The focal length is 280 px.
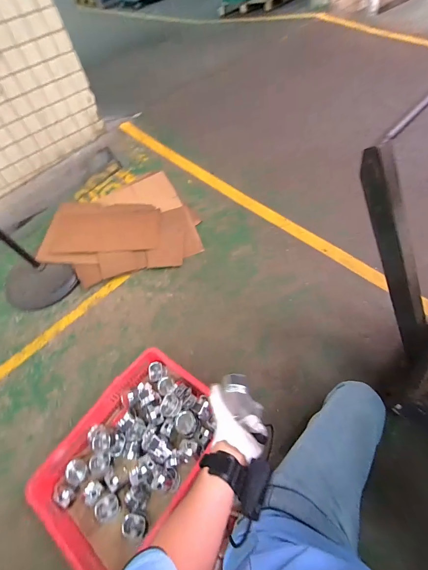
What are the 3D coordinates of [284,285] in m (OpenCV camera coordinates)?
(0.379, 0.001, 1.507)

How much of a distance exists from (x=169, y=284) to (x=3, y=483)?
3.339 ft

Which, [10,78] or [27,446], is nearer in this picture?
[27,446]

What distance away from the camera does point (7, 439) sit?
119.1 centimetres

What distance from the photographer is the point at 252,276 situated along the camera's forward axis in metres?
1.554

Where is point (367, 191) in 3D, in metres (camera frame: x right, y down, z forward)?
(0.310, -0.189, 0.570)

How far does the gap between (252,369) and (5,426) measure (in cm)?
109.0

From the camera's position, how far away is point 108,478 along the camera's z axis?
97.7 cm

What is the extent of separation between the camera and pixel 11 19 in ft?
5.098

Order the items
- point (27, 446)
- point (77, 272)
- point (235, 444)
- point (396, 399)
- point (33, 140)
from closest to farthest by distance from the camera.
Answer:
point (235, 444) → point (396, 399) → point (27, 446) → point (77, 272) → point (33, 140)

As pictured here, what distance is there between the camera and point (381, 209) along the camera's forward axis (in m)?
0.573

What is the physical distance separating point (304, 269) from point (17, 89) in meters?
2.045

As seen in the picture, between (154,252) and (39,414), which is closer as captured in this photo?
(39,414)

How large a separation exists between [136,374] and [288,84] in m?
2.556

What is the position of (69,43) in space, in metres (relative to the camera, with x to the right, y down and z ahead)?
(-0.902, -1.505, 1.757)

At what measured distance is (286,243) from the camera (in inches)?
60.37

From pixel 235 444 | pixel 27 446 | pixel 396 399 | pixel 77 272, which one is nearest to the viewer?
pixel 235 444

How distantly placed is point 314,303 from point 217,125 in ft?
6.505

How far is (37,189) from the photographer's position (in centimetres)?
201.1

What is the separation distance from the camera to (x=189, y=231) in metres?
1.630

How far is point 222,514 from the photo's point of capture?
384 millimetres

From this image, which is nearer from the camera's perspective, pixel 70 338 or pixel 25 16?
pixel 70 338

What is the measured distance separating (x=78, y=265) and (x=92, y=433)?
885 mm
